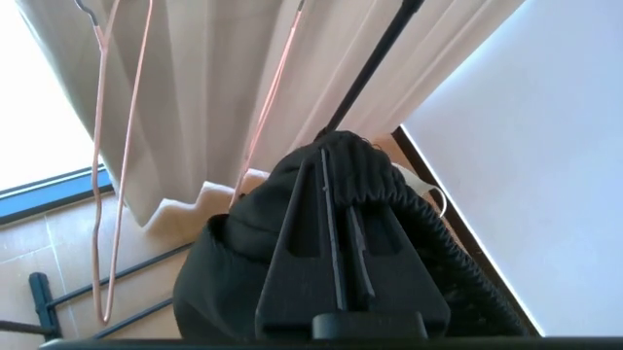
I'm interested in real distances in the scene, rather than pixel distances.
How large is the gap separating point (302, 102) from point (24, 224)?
1091 mm

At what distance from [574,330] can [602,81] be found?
104.0cm

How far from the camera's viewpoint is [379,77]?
113.9cm

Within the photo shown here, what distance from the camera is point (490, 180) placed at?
57.72 inches

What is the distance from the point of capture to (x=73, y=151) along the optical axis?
1119mm

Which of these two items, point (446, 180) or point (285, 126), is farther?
point (446, 180)

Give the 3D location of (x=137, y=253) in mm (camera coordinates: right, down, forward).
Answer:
(-655, 300, 1214)

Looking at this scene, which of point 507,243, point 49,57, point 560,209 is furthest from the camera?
point 507,243

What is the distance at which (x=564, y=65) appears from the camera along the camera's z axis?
3.617ft

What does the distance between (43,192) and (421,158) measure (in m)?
1.705

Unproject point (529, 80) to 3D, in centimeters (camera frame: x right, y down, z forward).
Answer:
(84.2, -36.4, 120.5)

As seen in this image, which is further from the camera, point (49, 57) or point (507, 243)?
point (507, 243)

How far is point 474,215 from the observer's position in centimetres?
159.5

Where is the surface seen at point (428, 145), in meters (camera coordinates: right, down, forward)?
(0.638, -0.160, 1.689)

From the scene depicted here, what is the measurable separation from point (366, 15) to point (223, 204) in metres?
0.962

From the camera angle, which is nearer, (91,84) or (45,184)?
(91,84)

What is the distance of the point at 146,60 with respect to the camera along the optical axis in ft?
2.011

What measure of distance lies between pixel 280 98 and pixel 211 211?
619mm

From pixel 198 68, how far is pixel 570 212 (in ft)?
4.622

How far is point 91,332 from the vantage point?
3.485ft

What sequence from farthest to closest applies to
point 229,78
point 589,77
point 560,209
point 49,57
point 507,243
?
point 507,243, point 560,209, point 589,77, point 229,78, point 49,57

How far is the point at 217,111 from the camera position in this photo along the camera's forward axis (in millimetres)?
921

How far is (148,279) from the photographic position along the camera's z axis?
119.0 centimetres
